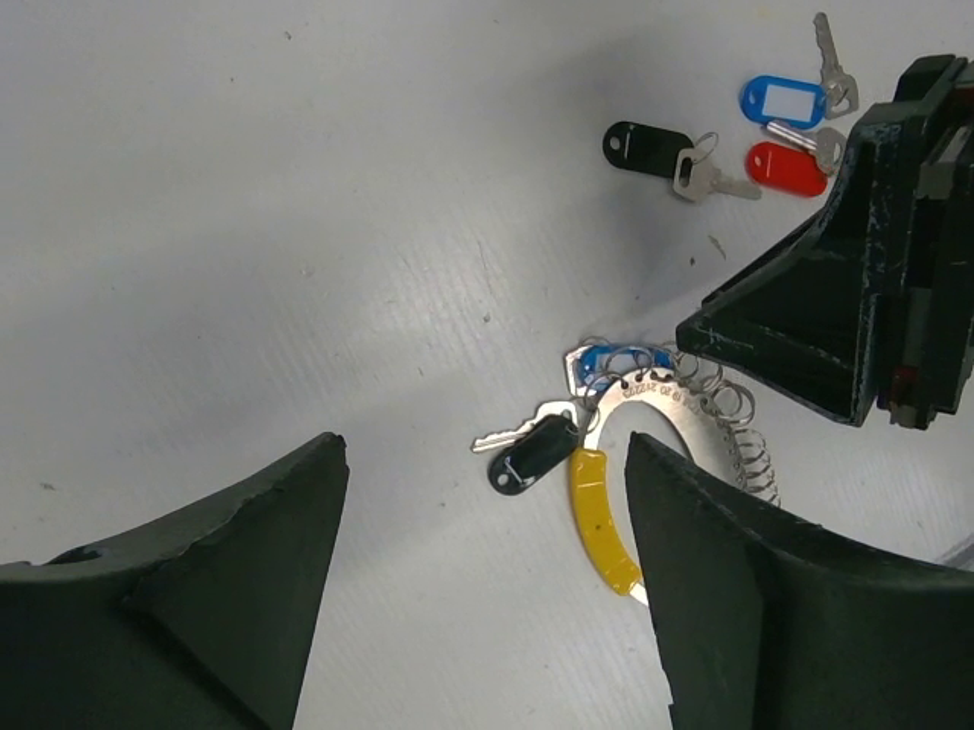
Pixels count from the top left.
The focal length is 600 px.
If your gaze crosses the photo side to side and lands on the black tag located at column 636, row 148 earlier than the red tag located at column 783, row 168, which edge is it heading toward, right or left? right
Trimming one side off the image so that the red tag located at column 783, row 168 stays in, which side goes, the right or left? left
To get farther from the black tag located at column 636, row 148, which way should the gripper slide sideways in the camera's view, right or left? left
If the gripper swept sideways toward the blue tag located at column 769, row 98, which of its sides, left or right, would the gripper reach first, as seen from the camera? left
